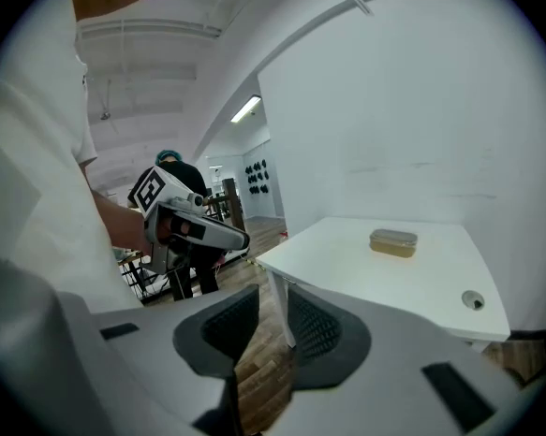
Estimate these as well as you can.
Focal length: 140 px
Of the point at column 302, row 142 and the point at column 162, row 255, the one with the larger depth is the point at column 302, row 142.
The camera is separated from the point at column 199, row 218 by 18.0 centimetres.
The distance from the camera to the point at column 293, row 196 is 112.4 centimetres.
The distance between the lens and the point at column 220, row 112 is 155.2 centimetres.
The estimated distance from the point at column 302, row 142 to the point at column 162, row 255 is 101.6 centimetres.
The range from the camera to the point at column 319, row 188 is 92.5 centimetres.
